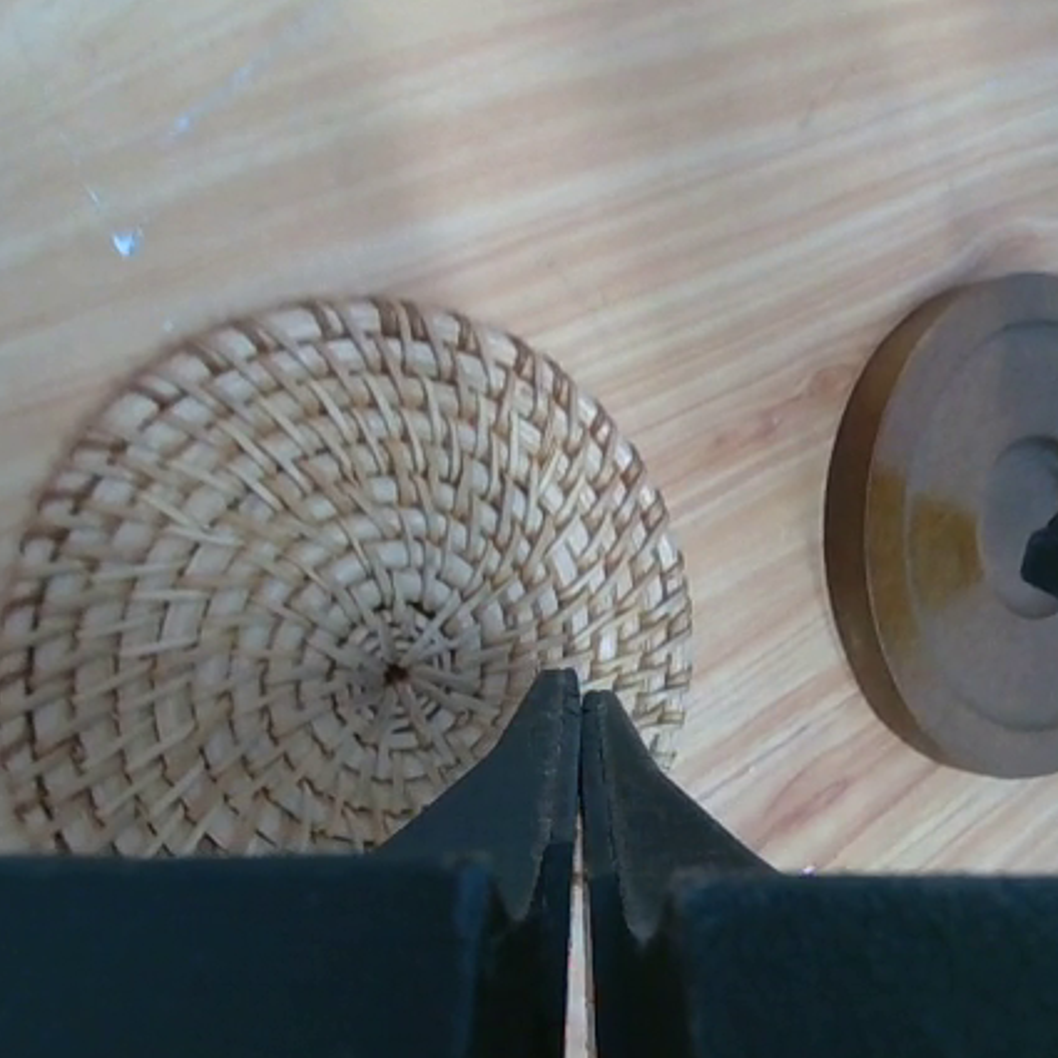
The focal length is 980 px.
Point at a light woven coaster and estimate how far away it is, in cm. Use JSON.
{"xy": [309, 556], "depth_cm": 14.0}
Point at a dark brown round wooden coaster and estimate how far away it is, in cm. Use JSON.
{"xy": [1011, 407], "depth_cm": 20.7}
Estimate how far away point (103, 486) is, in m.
0.13
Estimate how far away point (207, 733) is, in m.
0.14
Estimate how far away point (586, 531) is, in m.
0.17
